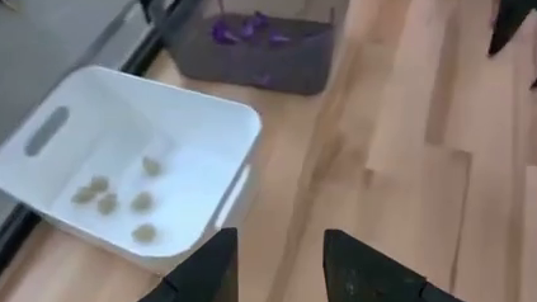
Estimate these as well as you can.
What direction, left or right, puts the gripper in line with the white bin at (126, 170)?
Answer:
left
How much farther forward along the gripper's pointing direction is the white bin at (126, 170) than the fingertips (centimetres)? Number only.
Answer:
28.0
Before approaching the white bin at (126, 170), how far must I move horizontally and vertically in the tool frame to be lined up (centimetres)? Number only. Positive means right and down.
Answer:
-12.6, 7.7
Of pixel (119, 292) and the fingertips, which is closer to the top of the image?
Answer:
the fingertips
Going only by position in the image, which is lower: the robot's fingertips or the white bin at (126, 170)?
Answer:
the robot's fingertips
